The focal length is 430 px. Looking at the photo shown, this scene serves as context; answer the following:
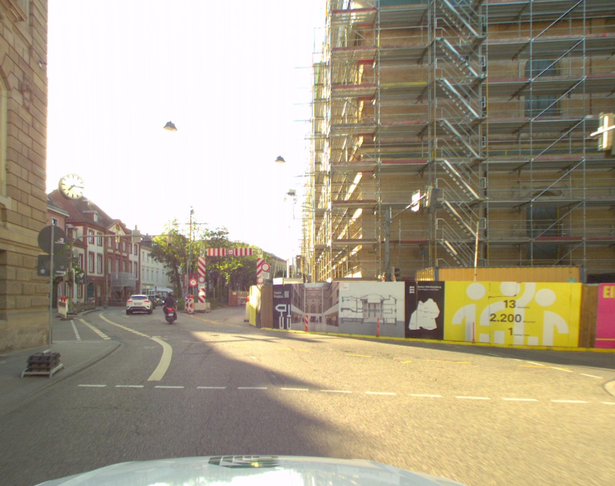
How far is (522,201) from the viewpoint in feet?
81.8

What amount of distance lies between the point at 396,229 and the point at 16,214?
1924cm

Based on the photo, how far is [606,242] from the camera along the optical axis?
26.1 m

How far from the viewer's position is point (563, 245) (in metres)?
26.2

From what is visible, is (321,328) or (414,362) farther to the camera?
(321,328)

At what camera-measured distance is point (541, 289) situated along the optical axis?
14.6 metres

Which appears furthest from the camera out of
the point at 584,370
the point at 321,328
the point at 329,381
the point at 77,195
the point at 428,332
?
the point at 321,328

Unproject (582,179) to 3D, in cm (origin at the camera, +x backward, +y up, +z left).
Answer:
(-2638, 314, -1434)

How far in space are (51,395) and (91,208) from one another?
64.1 metres

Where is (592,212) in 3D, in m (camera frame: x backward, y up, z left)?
(-26.21, 1.41, -14.87)

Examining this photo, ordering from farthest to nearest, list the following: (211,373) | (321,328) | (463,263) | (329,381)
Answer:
(463,263)
(321,328)
(211,373)
(329,381)

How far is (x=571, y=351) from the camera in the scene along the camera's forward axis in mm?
13209

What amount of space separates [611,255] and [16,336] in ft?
93.6

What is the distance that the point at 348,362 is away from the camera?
32.4 feet

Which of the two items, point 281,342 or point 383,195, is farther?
point 383,195

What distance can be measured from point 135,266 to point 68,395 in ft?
226

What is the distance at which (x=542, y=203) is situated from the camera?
25507 mm

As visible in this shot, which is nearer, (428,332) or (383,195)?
(428,332)

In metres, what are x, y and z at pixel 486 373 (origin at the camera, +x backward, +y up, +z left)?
(-9.07, -2.64, -3.49)

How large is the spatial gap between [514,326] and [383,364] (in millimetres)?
6681

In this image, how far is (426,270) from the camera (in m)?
20.2

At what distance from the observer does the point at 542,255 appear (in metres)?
26.1

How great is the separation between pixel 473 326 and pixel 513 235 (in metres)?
10.5
